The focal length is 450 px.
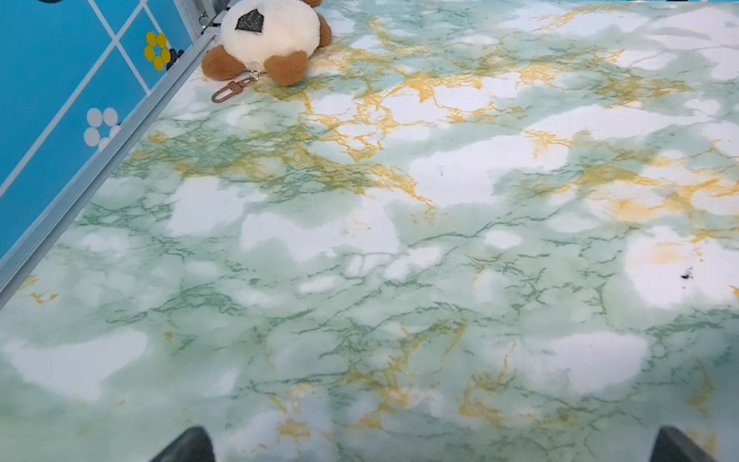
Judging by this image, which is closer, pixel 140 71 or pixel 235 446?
pixel 235 446

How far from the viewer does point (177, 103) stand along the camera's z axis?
14.09 inches

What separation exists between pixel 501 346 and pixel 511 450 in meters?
0.039

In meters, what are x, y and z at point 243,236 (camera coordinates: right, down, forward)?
(-0.066, 0.002, 0.255)

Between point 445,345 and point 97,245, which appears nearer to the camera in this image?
point 445,345

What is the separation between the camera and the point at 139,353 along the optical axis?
22.3 cm

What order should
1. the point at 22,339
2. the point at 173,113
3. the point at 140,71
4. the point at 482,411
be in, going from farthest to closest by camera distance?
the point at 140,71
the point at 173,113
the point at 22,339
the point at 482,411

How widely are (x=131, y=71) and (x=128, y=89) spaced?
0.014 m

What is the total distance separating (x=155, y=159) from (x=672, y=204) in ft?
1.044

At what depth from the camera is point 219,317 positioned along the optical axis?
227 mm

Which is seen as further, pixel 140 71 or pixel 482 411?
pixel 140 71

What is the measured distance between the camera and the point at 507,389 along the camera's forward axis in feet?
0.594

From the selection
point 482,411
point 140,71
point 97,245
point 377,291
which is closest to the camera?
point 482,411

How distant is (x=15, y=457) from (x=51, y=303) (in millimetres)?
77

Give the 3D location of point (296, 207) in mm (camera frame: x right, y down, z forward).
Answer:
(-39, -13, 260)

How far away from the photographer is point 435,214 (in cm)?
24.0

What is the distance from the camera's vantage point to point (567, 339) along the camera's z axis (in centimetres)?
18.7

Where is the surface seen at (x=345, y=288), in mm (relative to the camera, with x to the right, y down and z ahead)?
(-10, 25, 223)

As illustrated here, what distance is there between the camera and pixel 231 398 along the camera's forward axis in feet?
0.662

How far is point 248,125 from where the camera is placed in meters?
0.316

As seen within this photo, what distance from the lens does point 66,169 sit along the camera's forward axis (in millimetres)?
339

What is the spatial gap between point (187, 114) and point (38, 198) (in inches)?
4.14
